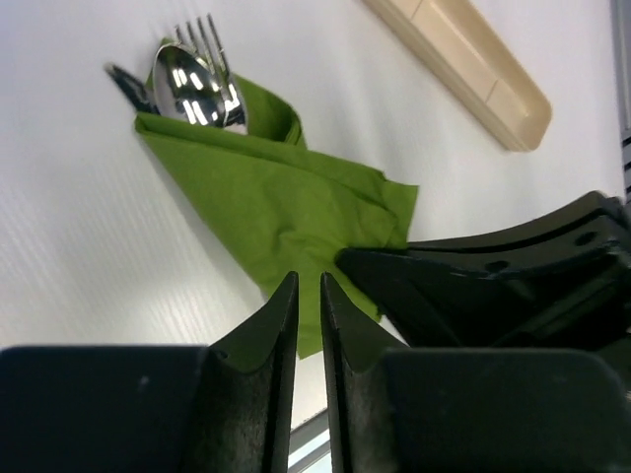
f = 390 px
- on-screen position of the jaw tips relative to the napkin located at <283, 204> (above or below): below
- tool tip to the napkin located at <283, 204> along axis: 6.0 cm
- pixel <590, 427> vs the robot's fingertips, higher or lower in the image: lower
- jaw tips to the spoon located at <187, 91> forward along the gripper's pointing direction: 10.9 cm
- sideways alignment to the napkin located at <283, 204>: 1.3 cm left
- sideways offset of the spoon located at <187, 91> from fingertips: 6.4 cm left
